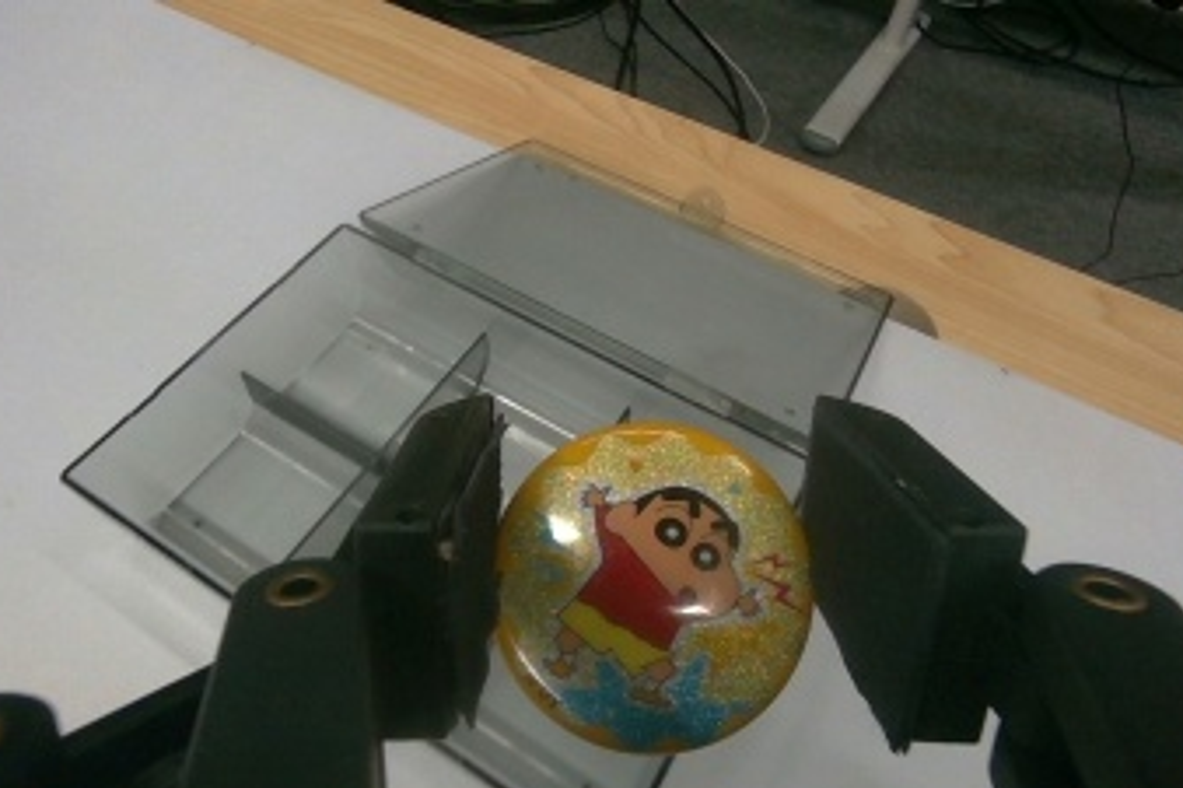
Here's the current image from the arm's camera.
object width the round badge: 3.5 cm
